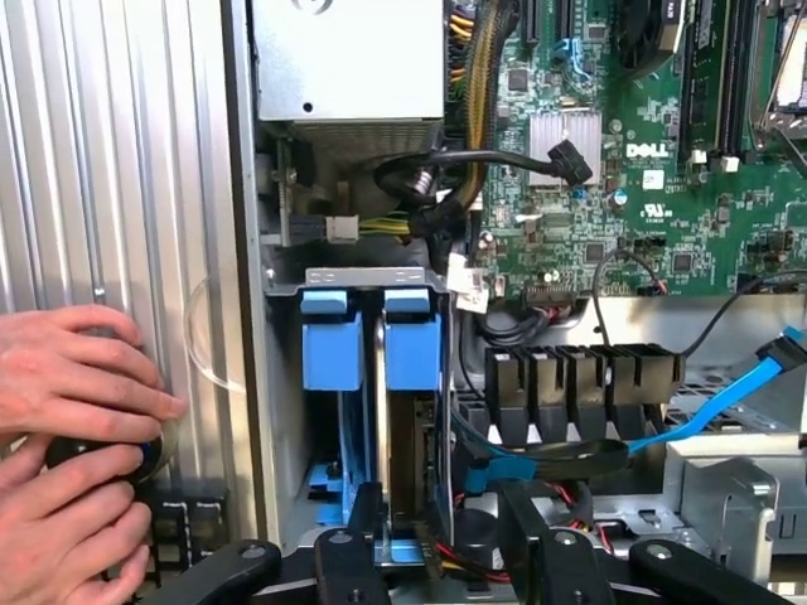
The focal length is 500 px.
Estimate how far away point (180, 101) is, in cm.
33.0
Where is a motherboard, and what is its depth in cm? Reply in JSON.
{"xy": [685, 192], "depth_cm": 31.8}
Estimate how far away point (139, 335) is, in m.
0.351
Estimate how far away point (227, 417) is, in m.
0.363
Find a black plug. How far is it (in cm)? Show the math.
Location: (573, 169)
Opposite edges: (556, 145), (582, 183)
Apparent size = sqrt((582 - 556)^2 + (183 - 145)^2) = 46 px
Actual size ≈ 2.4 cm
Distance from the camera = focal length * actual size / apparent size = 500 * 2.4 / 46 = 26.1 cm
